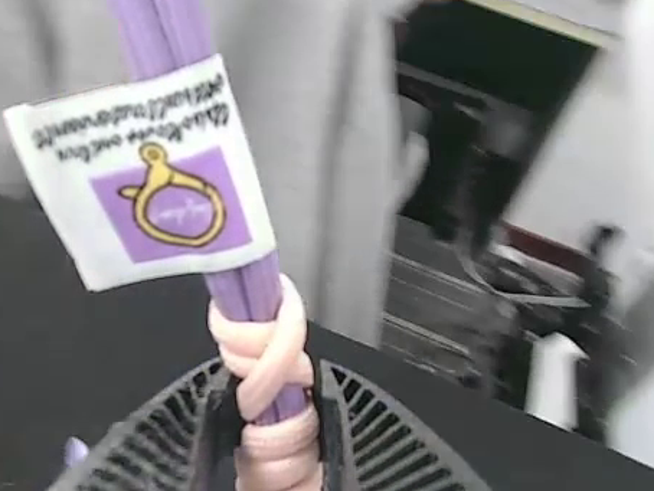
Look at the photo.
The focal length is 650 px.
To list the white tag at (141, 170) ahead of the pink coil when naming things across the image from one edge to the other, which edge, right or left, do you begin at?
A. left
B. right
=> A.
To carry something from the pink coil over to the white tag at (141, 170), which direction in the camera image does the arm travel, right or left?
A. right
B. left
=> B.
